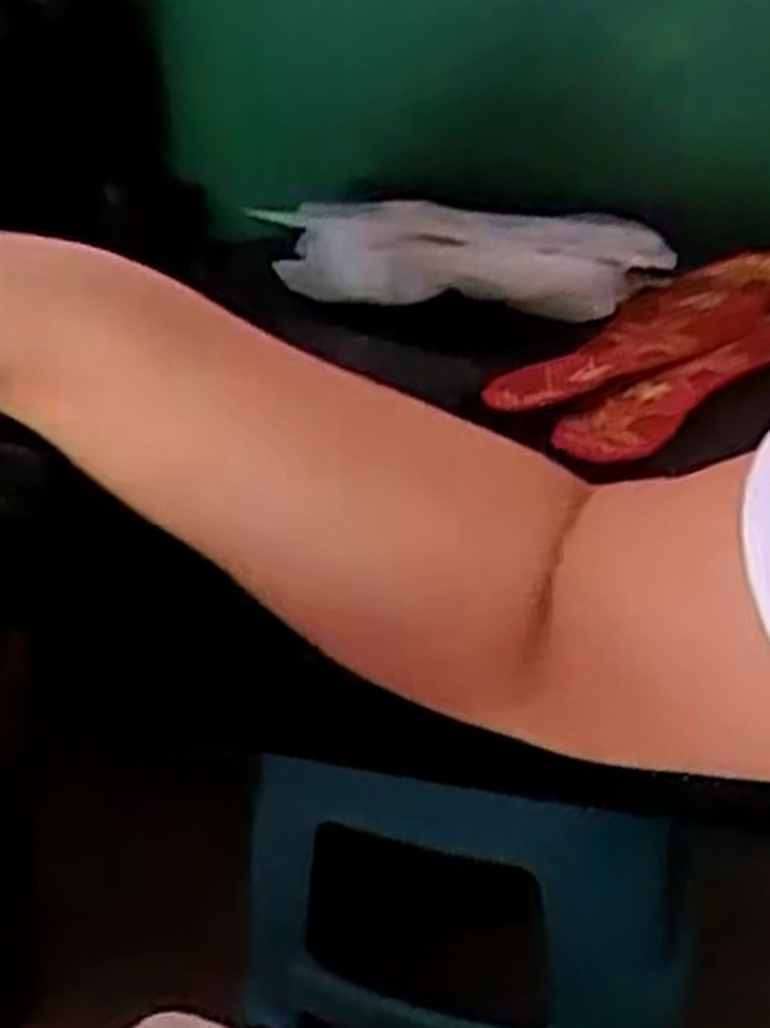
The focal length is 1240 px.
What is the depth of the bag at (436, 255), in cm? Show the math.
Opposite edges: (254, 217), (674, 252)
True size: about 27.4 cm
Size in pixels = sqrt((674 - 254)^2 + (252 - 217)^2) = 421 px
Depth = focal length * true size / size in pixels = 1240 * 27.4 / 421 = 80.7 cm
